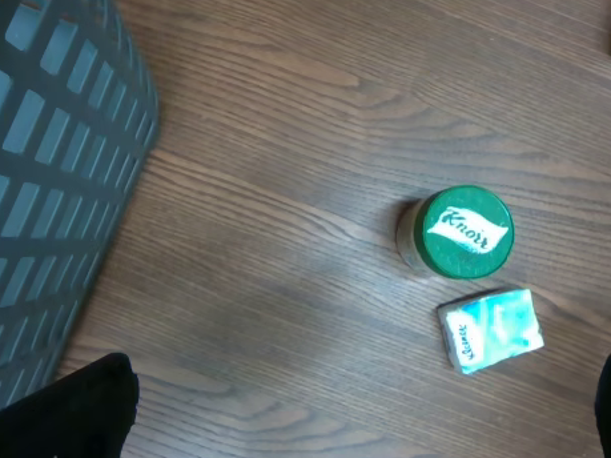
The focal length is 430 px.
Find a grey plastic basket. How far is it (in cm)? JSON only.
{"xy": [39, 97], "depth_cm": 17.9}
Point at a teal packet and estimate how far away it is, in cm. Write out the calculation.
Pixel: (491, 326)
Edge pixels: (446, 342), (535, 319)
Size in the image = sqrt((535 - 446)**2 + (342 - 319)**2) = 92 px
Physical size ~ 7.6 cm
Distance from the camera = focal length * physical size / size in the image = 430 * 7.6 / 92 = 35.5 cm
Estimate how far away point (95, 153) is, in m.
0.244
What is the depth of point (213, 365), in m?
0.355
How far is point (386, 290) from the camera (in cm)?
37.3
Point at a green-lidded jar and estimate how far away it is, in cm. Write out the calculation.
Pixel: (455, 236)
Edge pixels: (455, 187), (455, 278)
Size in the image = 278 - 187 = 91 px
Physical size ~ 6.3 cm
Distance from the camera = focal length * physical size / size in the image = 430 * 6.3 / 91 = 29.8 cm
